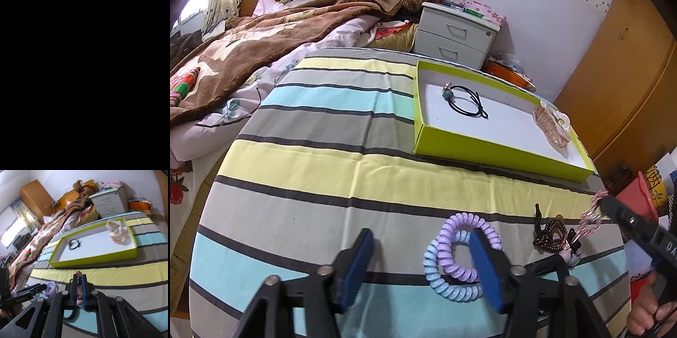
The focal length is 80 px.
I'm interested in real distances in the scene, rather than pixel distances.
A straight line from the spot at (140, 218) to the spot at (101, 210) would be 82 cm long.
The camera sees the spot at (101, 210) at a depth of 93 cm.
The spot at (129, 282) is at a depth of 13 cm.
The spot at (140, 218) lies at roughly 24 cm from the camera.
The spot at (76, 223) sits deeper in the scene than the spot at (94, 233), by 55 cm.
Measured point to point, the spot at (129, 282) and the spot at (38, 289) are 22 cm apart.
